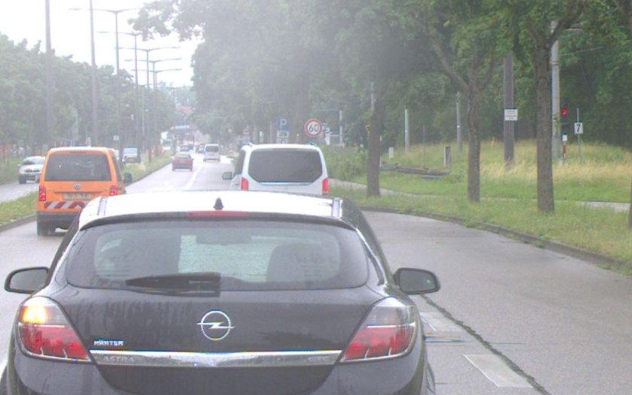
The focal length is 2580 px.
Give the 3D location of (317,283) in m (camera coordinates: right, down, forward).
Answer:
(0.01, 0.30, 9.15)

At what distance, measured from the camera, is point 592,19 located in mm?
56938

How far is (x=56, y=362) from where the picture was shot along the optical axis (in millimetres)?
9129

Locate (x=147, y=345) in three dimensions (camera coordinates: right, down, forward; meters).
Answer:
(-0.59, 0.51, 9.00)

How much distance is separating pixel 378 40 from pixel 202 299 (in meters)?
68.4

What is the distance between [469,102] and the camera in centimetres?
7848

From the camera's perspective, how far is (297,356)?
8982mm

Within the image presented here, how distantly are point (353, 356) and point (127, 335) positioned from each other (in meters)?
0.79

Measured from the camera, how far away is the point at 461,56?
226 feet

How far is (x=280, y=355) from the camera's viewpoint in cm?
907

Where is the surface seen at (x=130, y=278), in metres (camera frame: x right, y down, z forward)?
(-0.66, 0.28, 9.13)

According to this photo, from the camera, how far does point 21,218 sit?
5647 centimetres

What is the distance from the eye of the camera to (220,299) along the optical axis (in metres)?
8.97

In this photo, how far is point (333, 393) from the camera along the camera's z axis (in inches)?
353

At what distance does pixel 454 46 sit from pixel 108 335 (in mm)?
69038

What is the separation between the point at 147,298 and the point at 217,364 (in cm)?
34

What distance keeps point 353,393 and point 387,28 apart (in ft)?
224

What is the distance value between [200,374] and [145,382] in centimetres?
19
